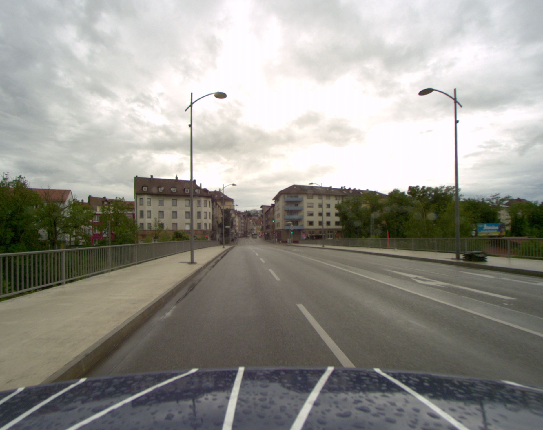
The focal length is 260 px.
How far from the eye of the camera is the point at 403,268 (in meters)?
12.4

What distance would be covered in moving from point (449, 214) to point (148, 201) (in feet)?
195

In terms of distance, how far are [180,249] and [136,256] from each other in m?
8.55

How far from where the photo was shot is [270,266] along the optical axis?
12985 millimetres

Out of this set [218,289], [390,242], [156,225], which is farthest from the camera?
[156,225]

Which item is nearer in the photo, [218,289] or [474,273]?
[218,289]

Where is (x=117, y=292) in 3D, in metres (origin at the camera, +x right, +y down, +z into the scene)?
(-4.13, 2.06, 6.49)

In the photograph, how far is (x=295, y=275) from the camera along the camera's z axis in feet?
33.3

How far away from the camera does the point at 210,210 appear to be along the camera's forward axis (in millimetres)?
71780

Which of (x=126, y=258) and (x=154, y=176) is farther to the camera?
(x=154, y=176)

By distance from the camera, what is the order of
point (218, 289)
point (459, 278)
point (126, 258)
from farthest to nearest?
point (126, 258) → point (459, 278) → point (218, 289)

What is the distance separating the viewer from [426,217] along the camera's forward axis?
106 feet

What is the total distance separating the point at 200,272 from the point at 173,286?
3.60 m

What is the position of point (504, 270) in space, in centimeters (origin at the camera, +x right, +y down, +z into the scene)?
(889, 218, 1119)

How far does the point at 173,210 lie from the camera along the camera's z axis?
219ft

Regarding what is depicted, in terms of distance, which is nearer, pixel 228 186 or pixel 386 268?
pixel 386 268

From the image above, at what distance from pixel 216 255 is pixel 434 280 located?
559 inches

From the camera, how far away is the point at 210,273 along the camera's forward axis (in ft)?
36.7

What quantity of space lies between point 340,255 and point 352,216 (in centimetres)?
5112

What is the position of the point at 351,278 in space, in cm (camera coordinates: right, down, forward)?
(267, 222, 935)

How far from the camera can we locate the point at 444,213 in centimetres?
3263

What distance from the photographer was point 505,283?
890cm

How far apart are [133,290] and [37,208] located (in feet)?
177
